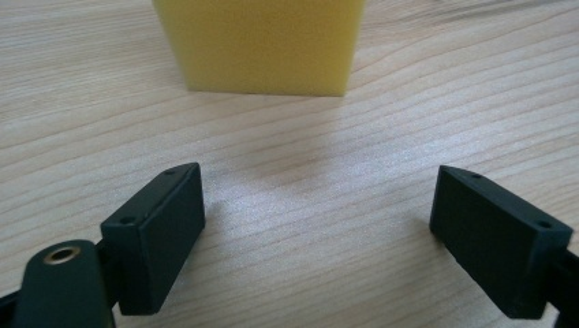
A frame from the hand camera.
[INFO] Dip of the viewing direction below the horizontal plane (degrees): 62
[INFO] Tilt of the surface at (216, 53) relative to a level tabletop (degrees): 90
